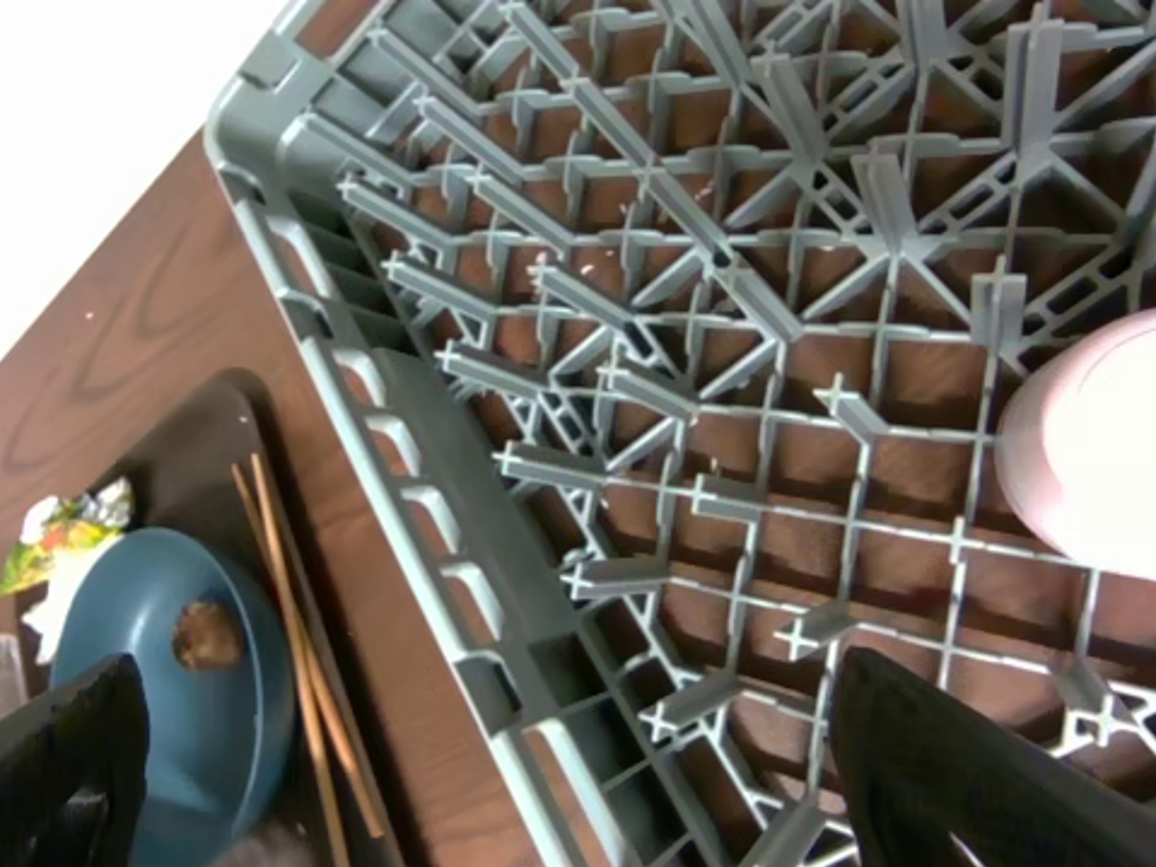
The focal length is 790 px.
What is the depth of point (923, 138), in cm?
29.6
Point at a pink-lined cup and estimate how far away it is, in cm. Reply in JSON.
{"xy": [1145, 435], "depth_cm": 18.3}
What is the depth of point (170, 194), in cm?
60.2
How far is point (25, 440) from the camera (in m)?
0.670
